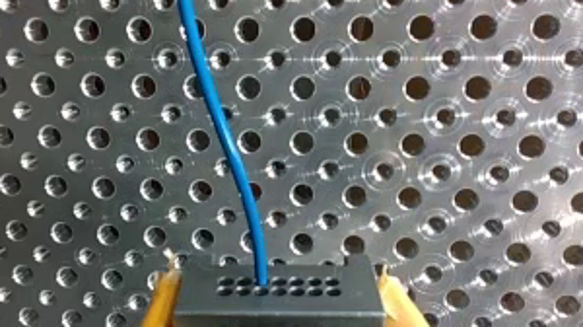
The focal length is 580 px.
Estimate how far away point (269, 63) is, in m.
0.21
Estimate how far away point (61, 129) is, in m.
0.23
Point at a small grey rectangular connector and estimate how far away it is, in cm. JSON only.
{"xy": [309, 316], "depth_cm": 11.3}
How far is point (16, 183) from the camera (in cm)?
24.6
